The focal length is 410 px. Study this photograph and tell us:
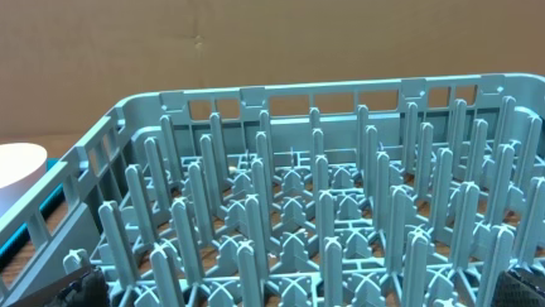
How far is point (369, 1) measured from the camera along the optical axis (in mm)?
542

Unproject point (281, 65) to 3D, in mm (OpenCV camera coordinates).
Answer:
(15, -129, 592)

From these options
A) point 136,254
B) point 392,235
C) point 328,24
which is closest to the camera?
point 392,235

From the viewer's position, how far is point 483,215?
0.392 m

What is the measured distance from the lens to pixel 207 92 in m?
0.482

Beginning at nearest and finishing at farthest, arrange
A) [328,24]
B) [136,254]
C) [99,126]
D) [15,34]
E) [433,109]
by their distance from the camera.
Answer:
1. [136,254]
2. [99,126]
3. [433,109]
4. [328,24]
5. [15,34]

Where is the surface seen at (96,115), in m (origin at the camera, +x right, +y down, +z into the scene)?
(-0.272, -0.060, 0.655)

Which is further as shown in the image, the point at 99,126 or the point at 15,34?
the point at 15,34

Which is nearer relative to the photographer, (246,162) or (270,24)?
(246,162)

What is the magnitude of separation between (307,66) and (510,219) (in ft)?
1.091

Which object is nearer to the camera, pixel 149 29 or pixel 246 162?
pixel 246 162

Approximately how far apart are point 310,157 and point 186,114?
0.158m

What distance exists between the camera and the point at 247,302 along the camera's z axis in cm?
26.6

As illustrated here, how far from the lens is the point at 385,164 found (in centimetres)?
33.8

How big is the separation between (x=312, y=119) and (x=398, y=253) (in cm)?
18.6

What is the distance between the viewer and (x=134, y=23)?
57.9cm

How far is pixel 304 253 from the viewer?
1.125 feet

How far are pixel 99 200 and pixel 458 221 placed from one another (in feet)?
1.059

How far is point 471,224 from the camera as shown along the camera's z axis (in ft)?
0.983

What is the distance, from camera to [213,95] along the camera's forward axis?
482 mm

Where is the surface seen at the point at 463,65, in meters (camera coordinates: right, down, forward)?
(0.280, -0.129, 0.574)

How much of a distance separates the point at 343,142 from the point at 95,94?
388 mm

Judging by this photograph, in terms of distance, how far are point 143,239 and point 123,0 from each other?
35.2 cm
